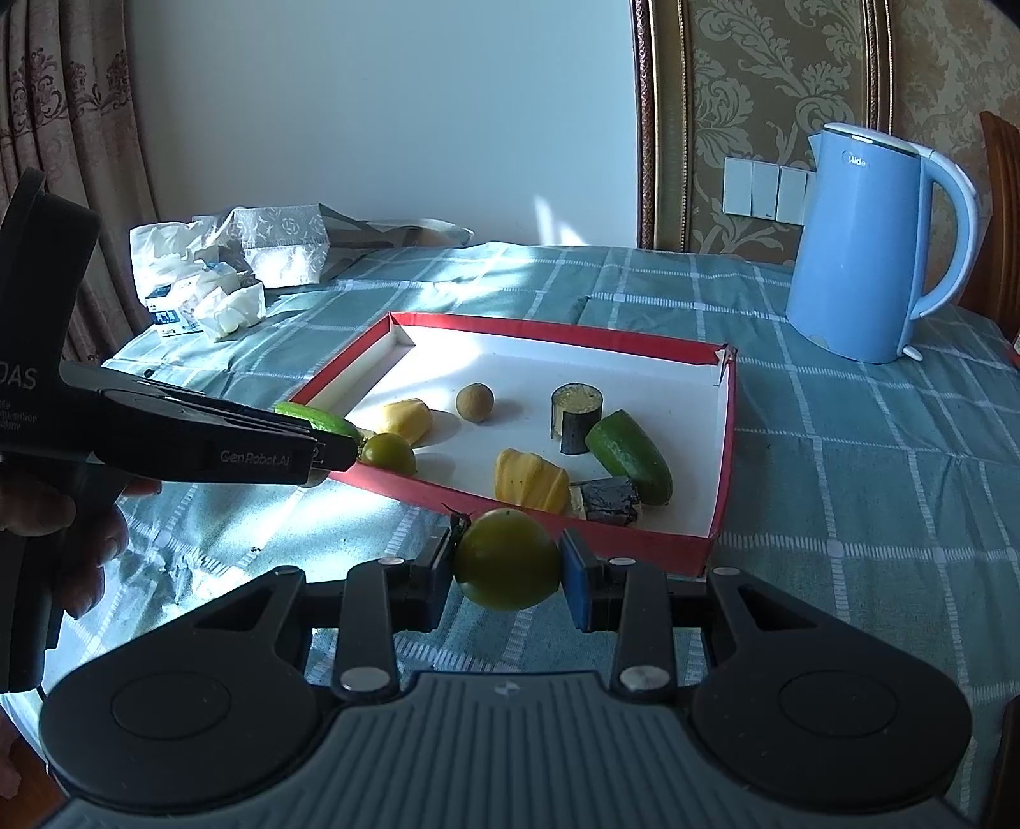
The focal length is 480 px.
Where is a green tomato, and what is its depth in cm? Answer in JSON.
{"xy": [504, 559], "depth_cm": 12.4}
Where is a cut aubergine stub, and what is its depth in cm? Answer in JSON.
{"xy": [575, 401], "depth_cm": 31.0}
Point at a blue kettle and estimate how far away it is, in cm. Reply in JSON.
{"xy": [859, 300], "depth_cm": 36.4}
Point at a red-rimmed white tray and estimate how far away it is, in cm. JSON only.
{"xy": [677, 387], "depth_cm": 36.3}
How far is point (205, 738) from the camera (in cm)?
3.9
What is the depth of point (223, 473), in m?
0.135
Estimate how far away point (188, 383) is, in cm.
46.2
